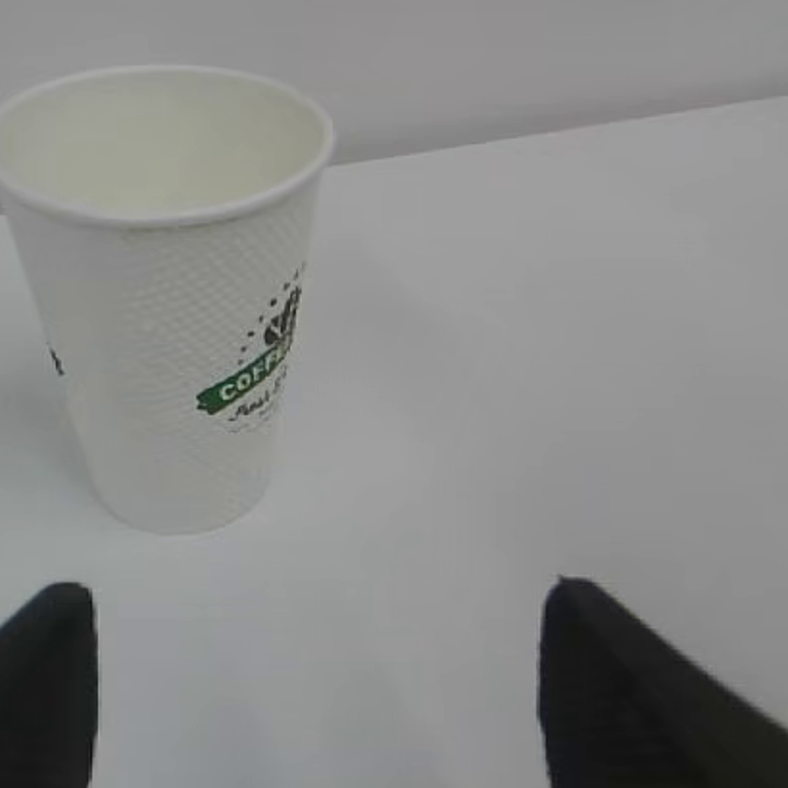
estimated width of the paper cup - 7.2 cm.
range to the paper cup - 21.9 cm.
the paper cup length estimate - 12.1 cm.
